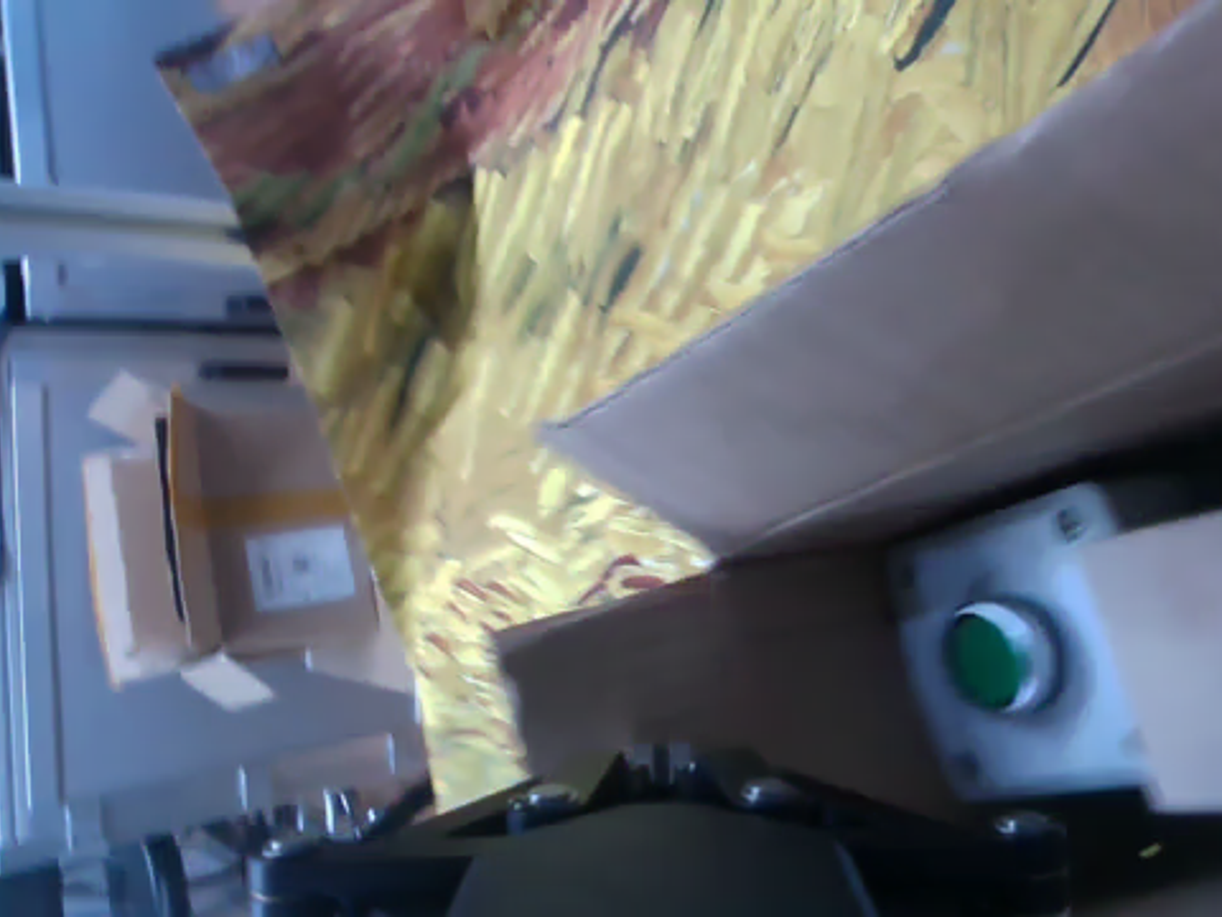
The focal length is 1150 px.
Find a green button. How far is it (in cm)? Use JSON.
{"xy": [989, 666], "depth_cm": 27.8}
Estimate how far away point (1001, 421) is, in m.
0.21
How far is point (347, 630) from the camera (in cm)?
164.4
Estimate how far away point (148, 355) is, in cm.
176.3
